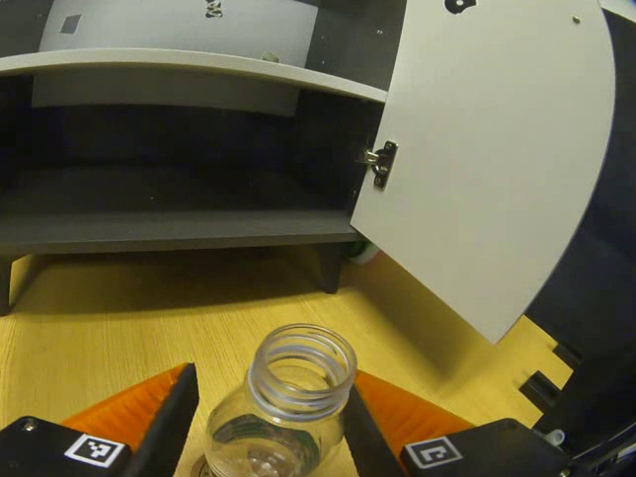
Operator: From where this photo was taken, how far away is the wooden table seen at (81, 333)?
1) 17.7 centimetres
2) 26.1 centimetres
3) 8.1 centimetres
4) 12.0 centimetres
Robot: 2)
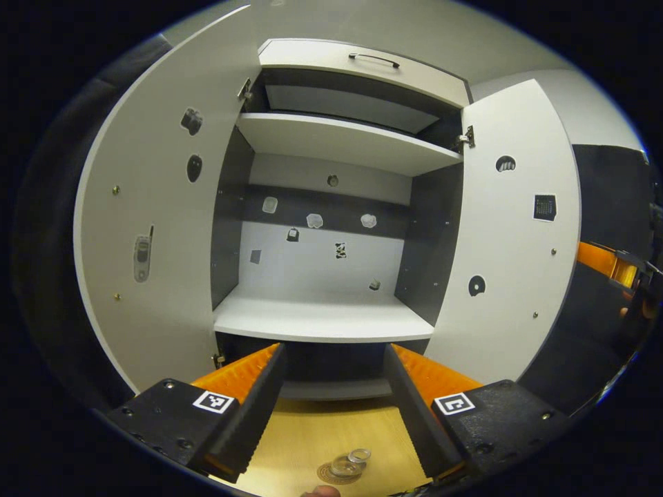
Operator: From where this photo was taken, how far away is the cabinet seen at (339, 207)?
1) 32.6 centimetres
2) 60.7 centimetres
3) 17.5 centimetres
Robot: 2)
